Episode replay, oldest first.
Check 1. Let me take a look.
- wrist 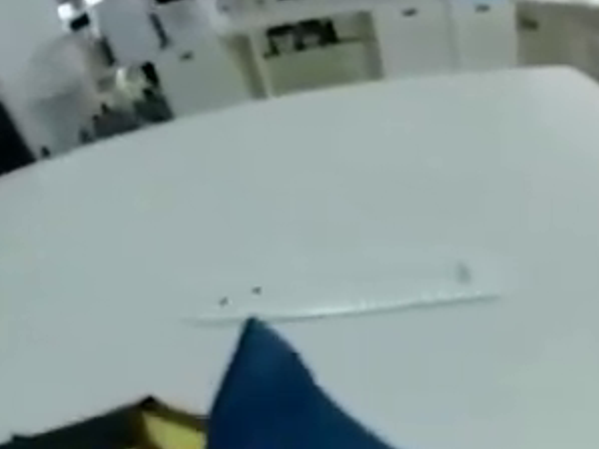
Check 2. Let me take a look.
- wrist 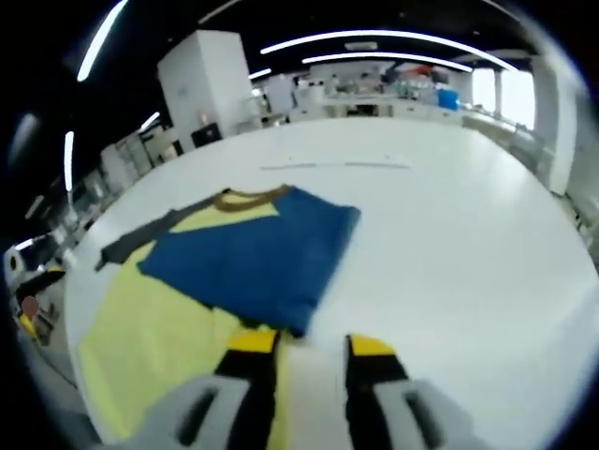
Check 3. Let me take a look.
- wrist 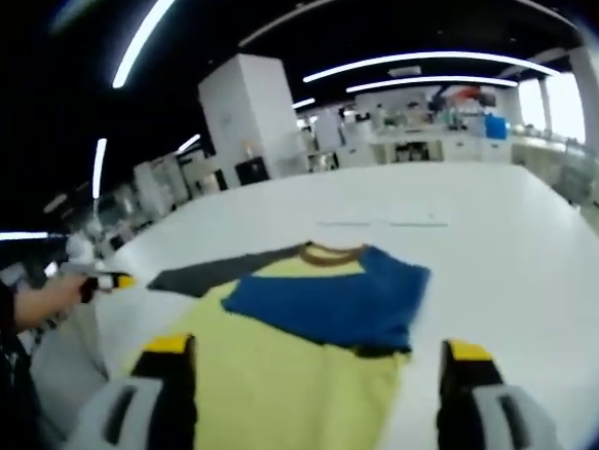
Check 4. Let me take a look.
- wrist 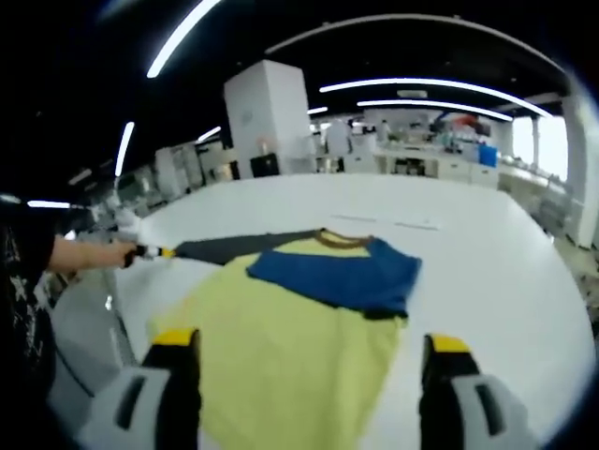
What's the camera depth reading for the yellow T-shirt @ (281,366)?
196 millimeters.
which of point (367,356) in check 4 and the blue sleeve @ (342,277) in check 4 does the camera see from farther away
The blue sleeve @ (342,277) in check 4.
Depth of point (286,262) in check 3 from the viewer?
403 millimeters.
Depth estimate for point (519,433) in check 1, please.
247 millimeters.
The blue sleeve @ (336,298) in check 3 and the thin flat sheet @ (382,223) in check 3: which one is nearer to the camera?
The blue sleeve.
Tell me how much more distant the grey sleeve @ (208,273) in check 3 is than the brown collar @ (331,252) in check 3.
67 millimeters.
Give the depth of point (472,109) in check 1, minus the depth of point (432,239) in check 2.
508 millimeters.
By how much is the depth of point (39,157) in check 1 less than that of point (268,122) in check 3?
479 millimeters.
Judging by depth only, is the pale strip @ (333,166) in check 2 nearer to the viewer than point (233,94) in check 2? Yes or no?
Yes.
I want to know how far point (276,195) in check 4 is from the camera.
879 millimeters.
